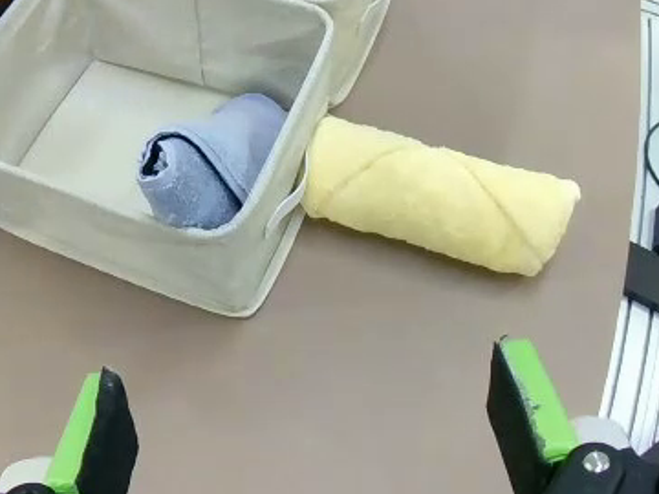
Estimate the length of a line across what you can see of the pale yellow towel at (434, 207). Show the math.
Actual size ≈ 7.8 cm
Edge pixels: (425, 245), (450, 150)
Apparent size = √((450 − 425)² + (245 − 150)²) = 98 px
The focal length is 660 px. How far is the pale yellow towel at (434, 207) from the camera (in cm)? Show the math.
Distance from the camera = focal length × actual size ÷ apparent size = 660 × 7.8 ÷ 98 = 52.5 cm
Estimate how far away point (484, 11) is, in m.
0.69
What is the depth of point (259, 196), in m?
0.43
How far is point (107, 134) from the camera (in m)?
0.63
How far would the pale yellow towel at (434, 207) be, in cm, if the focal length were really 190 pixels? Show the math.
Distance from the camera = focal length × actual size ÷ apparent size = 190 × 7.8 ÷ 98 = 15.1 cm
